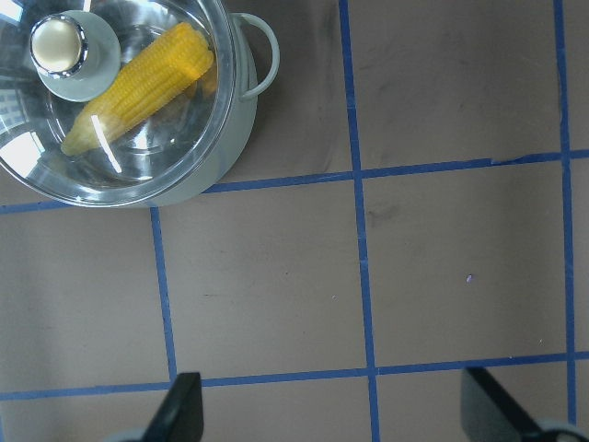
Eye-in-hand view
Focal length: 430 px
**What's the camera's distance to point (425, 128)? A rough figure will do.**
48 centimetres

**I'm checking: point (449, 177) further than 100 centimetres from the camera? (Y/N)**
N

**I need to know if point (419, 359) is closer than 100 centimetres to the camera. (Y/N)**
Y

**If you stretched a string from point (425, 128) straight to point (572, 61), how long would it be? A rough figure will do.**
18 centimetres

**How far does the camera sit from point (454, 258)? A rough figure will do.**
50 centimetres

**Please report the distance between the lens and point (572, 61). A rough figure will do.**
47 centimetres

